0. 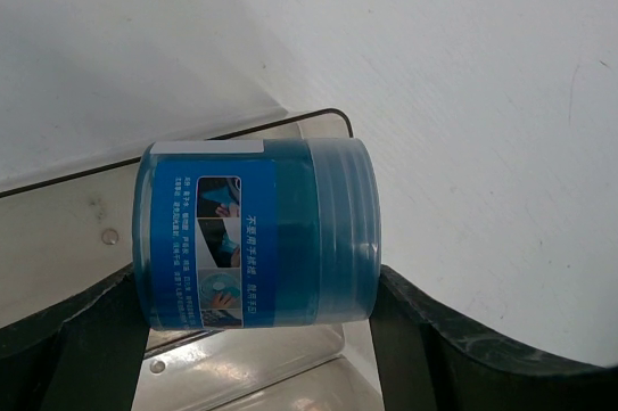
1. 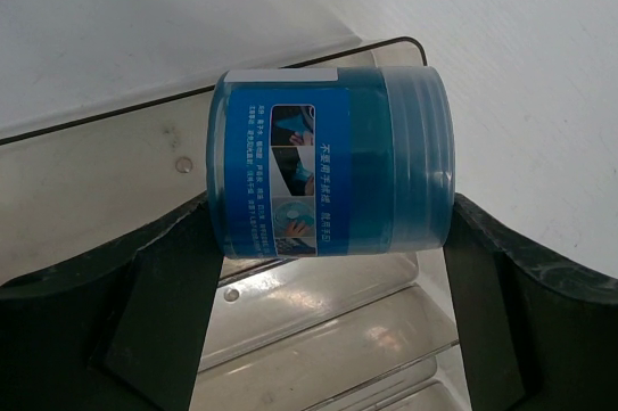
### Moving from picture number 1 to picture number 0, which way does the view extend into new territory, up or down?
Up.

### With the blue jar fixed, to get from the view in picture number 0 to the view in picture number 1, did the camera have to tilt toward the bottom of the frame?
Yes.

